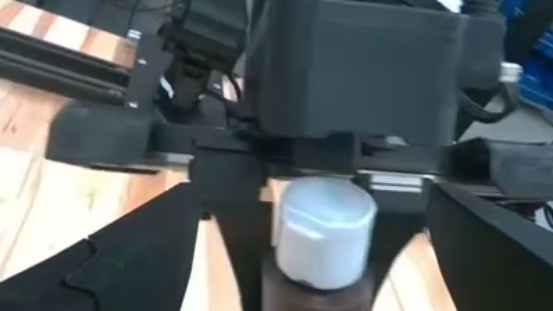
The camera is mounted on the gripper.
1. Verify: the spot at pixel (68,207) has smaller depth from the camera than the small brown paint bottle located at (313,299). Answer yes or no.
no
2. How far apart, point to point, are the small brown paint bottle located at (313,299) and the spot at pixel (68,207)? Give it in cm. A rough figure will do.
approximately 34 cm
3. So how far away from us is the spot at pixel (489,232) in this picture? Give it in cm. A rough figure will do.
approximately 8 cm
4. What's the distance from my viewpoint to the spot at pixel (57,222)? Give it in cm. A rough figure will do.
approximately 38 cm
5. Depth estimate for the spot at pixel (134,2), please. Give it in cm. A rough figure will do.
approximately 236 cm
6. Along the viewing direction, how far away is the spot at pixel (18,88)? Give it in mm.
approximately 484 mm
